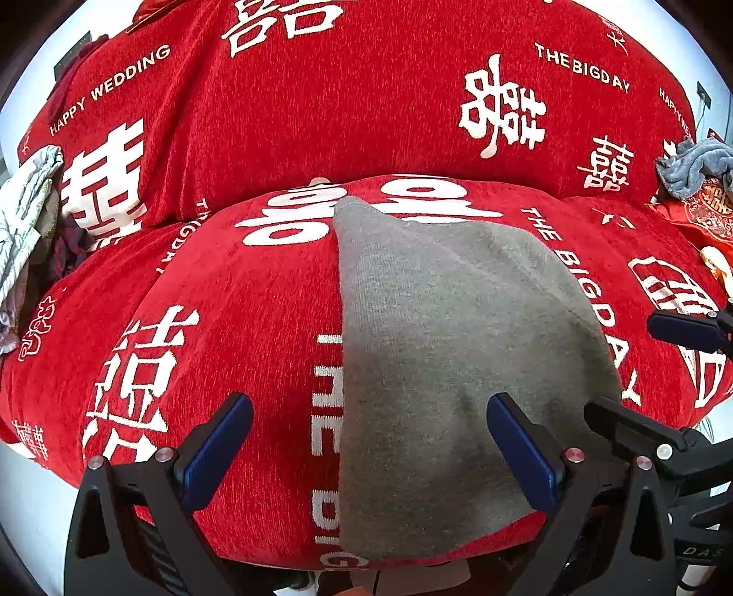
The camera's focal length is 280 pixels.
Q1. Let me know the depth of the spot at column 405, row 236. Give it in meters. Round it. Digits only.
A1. 0.21

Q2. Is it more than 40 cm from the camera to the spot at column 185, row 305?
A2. no

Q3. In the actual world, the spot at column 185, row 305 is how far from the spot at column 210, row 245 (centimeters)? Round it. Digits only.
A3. 13

